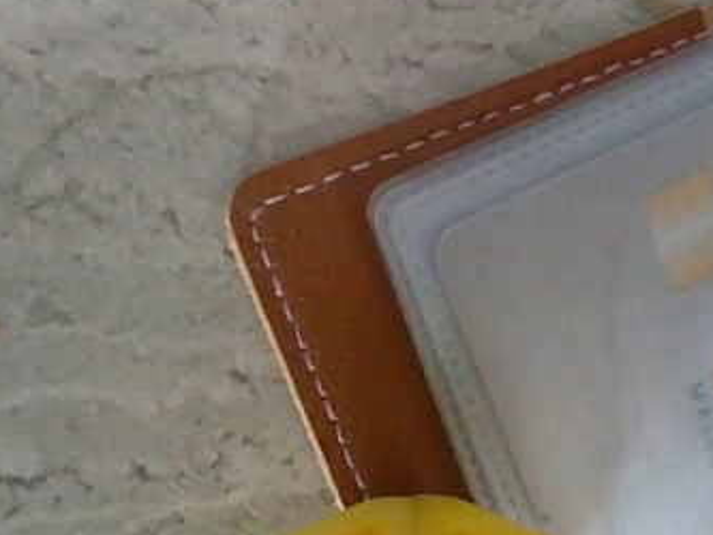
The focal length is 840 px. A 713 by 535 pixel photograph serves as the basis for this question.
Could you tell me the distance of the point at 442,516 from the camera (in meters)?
0.084

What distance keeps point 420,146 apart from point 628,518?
0.155 feet

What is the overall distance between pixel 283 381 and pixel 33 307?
26mm

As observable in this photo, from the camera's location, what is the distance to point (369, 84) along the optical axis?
8.8 cm

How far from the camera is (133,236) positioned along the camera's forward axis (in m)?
0.085

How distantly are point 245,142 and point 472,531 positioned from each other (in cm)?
4.5

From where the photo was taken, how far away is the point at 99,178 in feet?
0.273

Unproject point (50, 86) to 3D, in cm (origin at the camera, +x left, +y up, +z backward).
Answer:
(2.9, 1.7, -8.1)

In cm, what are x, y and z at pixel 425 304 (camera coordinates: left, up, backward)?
(-0.7, -0.4, -8.7)

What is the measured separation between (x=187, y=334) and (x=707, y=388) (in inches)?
2.24

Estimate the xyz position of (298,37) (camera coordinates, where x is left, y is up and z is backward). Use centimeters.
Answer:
(0.6, 2.4, -8.6)

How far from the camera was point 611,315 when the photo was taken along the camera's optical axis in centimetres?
8.8

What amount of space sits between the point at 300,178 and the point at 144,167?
0.61 inches

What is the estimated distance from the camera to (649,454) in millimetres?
92

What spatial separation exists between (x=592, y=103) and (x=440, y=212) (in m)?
0.021

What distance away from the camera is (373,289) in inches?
3.49

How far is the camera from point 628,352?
8.9cm

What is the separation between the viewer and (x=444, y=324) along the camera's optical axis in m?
0.087
